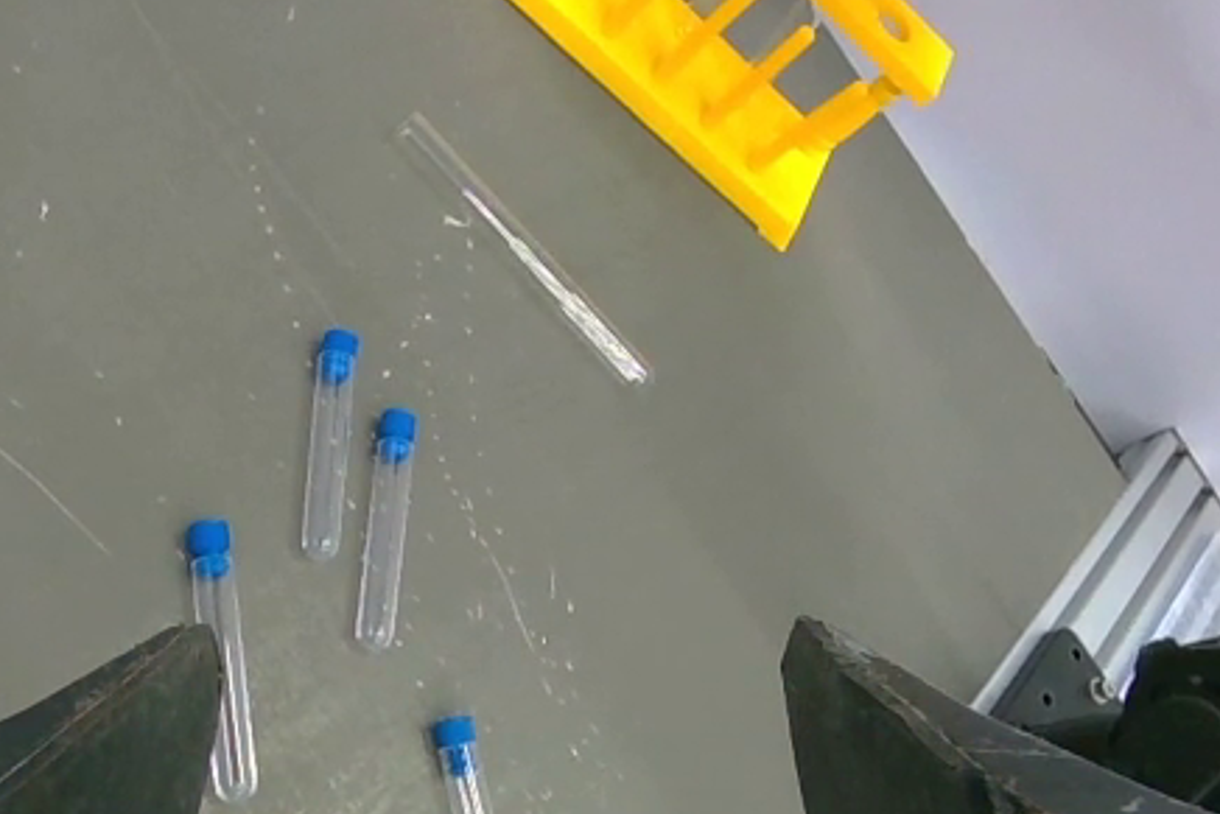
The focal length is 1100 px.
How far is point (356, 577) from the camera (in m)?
0.378
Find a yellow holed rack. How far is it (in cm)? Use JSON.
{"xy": [686, 6], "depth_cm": 55.2}
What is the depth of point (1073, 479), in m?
0.621
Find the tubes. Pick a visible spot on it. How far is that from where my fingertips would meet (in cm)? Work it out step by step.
Where the fingertips would meet: pixel (497, 651), depth: about 14.9 cm
Tubes: pixel (381, 524), depth: about 38.8 cm
Forward = object depth - fingertip depth = 38.8 - 14.9 = 23.9 cm
Right of the fingertips: about -3.9 cm
Down from the fingertips: about -1.4 cm
Total distance = sqrt(forward^2 + right^2 + down^2) = sqrt(23.9^2 + (-3.9)^2 + (-1.4)^2) = 24.3 cm
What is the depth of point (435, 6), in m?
0.484
